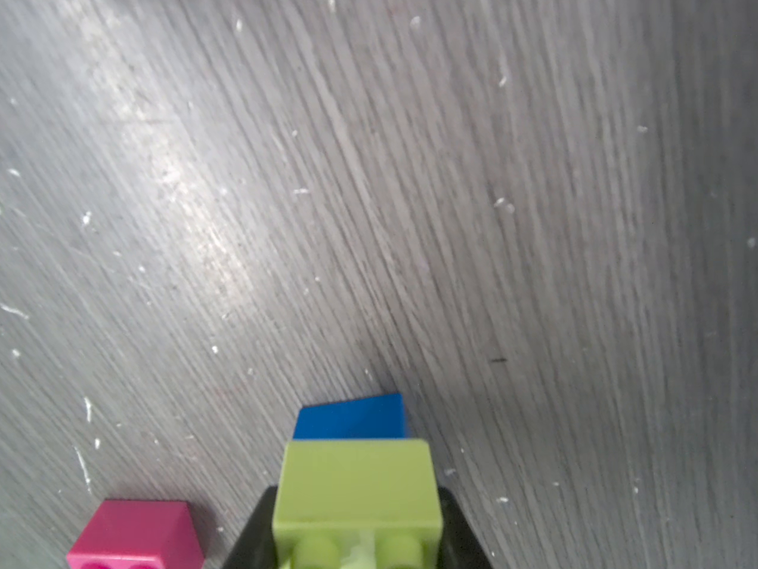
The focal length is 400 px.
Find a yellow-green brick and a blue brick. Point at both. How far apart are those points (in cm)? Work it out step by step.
Yellow-green brick: pixel (359, 507), depth ≈ 8.0 cm
Blue brick: pixel (371, 418), depth ≈ 11.4 cm
Offset across the image ≈ 0.6 cm
Depth offset = 11.4 − 8.0 = 3.4 cm
Distance = √(offset across the image² + depth offset²) = √(0.6² + 3.4²) = 3.5 cm
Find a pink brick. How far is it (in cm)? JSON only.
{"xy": [136, 557], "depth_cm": 12.8}
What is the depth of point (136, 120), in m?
0.092
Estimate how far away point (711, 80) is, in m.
0.082
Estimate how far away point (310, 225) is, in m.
0.100
